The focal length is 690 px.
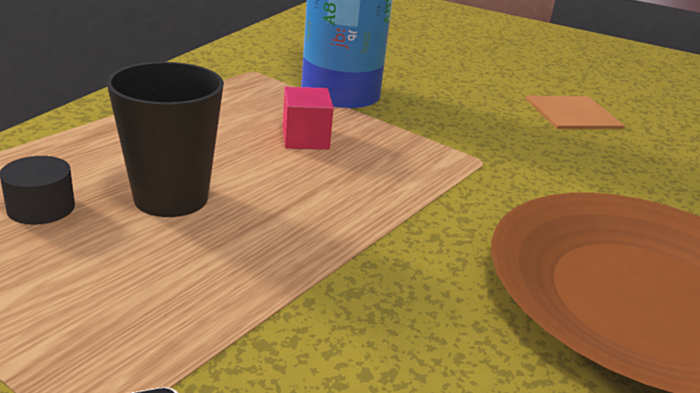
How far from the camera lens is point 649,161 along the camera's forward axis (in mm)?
686

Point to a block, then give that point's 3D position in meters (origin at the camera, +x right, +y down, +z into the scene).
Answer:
[307, 118], at (-0.038, -0.070, 0.618)

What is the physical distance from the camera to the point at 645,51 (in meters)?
1.02

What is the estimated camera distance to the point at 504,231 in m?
0.51

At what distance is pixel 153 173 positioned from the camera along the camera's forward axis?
491 mm

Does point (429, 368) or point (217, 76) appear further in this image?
point (217, 76)

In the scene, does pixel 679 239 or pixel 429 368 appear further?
pixel 679 239

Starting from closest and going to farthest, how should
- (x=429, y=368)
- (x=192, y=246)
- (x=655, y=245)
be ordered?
(x=429, y=368) → (x=192, y=246) → (x=655, y=245)

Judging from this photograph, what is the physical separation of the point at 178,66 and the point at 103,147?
0.414ft

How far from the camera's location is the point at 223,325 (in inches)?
16.56

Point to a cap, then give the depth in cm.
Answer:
[37,189], 47.9 cm

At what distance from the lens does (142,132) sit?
472mm

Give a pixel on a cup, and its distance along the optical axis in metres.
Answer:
(167,133), 0.471 metres

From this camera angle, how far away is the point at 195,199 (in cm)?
51.8

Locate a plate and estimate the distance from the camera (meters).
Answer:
(639,290), 0.487 meters

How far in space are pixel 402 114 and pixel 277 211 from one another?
0.792 feet

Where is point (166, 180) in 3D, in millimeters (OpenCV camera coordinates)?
(-132, -11, 495)

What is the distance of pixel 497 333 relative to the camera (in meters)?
0.44

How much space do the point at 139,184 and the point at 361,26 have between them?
0.960 ft

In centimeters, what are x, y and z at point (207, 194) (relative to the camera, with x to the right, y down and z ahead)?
(-11.0, -0.1, 53.3)

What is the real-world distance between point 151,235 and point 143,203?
3.2cm
